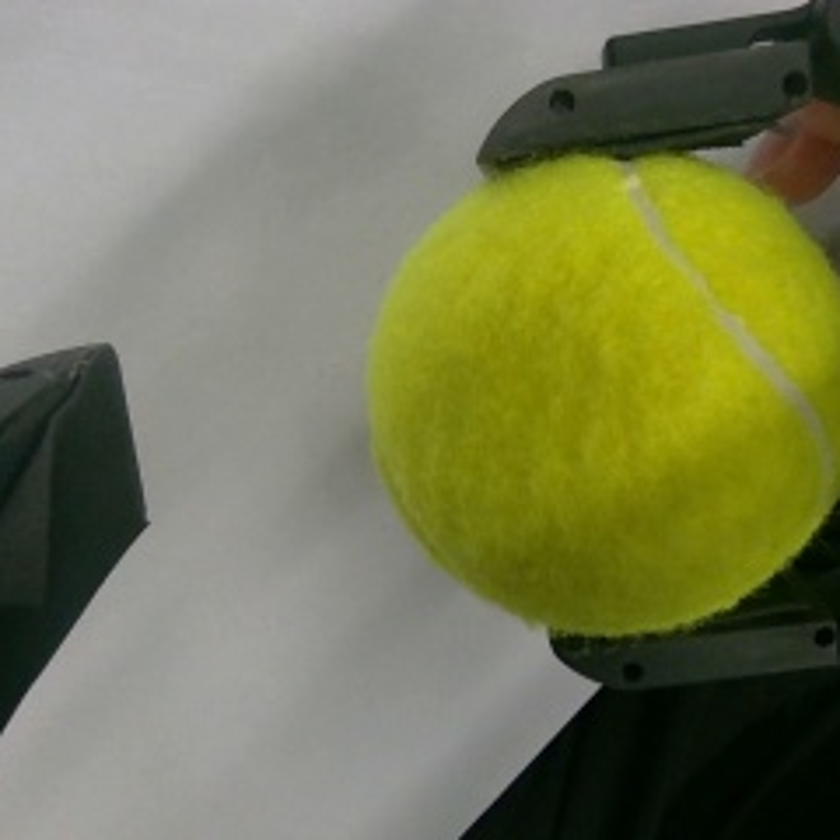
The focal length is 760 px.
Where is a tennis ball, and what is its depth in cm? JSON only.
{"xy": [617, 362], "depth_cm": 8.9}
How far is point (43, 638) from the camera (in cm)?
7.1
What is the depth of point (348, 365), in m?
0.177
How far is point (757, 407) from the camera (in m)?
0.088
